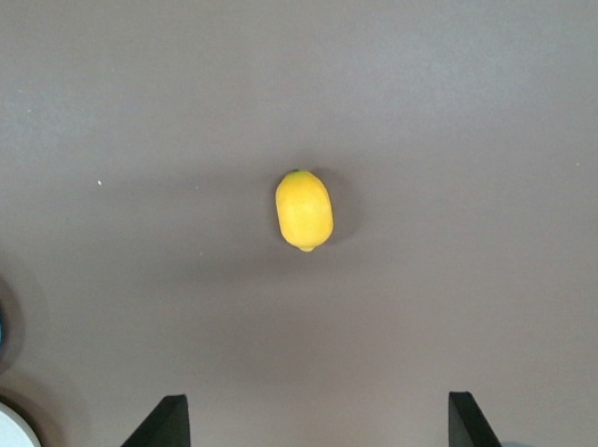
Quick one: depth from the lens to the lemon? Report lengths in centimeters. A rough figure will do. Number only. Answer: 47
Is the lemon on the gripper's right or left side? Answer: left
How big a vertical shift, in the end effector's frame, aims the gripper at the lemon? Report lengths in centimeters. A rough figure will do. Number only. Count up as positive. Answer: 7
